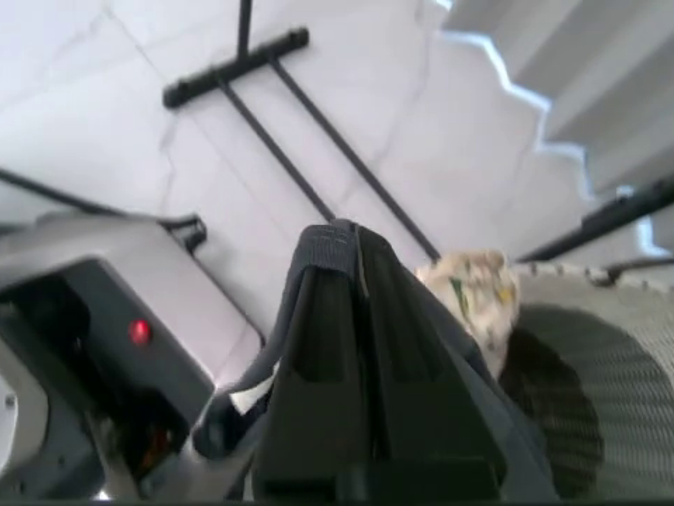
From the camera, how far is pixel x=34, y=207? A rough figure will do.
The camera is 84 centimeters from pixel x=34, y=207.
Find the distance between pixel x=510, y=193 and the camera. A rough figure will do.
It's 117 centimeters away.
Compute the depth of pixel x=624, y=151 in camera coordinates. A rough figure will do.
It's roughly 113 centimeters from the lens.
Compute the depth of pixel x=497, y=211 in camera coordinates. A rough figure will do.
115 centimeters, roughly.
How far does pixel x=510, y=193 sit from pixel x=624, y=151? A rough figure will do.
Approximately 28 centimeters.
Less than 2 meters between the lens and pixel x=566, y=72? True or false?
true
